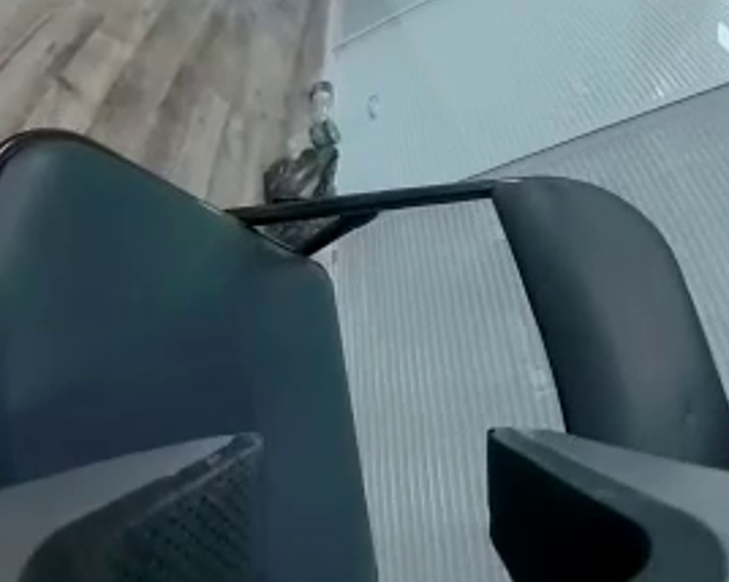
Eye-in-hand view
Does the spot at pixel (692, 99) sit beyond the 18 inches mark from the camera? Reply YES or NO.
YES
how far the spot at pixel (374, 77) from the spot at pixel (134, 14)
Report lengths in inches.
approximately 39.6 inches
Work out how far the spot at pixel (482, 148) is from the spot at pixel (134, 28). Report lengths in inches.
approximately 39.4 inches
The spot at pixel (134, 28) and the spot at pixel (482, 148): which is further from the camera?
the spot at pixel (482, 148)
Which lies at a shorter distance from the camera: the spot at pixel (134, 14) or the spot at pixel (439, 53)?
the spot at pixel (134, 14)
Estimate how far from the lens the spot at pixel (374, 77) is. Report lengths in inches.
approximately 62.0 inches
